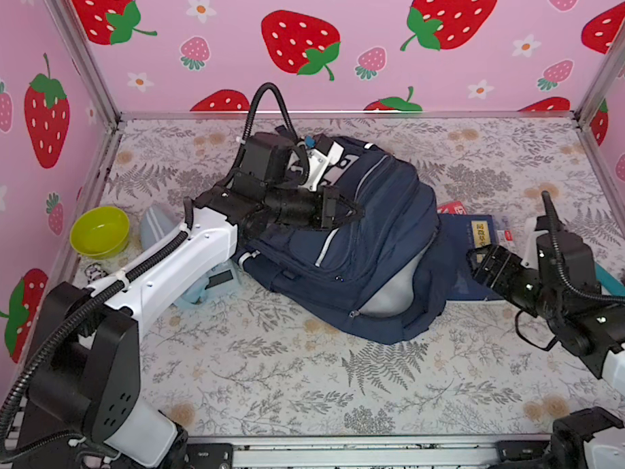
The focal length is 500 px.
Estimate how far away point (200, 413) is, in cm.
81.4
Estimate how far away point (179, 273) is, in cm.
52.9
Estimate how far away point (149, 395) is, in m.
0.827
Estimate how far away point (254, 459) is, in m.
0.779
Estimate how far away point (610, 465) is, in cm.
60.8
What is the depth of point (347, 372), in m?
0.854
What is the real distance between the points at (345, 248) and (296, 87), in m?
0.544
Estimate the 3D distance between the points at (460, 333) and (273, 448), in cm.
37.2
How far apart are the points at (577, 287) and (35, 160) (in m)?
0.957
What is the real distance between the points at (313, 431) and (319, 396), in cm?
5.2
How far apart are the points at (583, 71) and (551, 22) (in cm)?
17.4
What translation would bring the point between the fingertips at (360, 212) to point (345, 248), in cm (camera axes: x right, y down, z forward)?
-2.5, 5.7, -0.9
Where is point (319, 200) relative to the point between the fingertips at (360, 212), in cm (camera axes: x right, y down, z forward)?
-6.6, -2.5, -8.0
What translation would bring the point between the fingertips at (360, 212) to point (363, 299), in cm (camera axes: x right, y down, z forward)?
0.5, 14.3, 0.7
